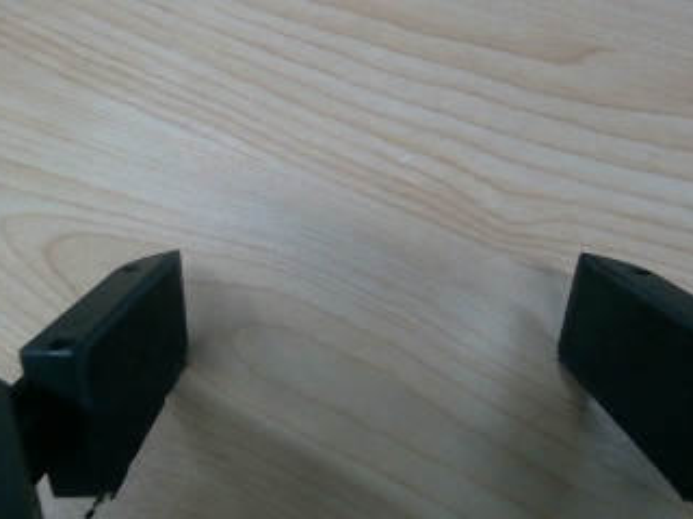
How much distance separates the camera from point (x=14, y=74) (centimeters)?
13.9 cm
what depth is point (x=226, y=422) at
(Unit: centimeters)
9.9 cm
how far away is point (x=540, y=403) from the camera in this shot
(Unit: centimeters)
10.2 cm
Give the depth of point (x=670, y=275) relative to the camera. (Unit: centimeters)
11.7 cm
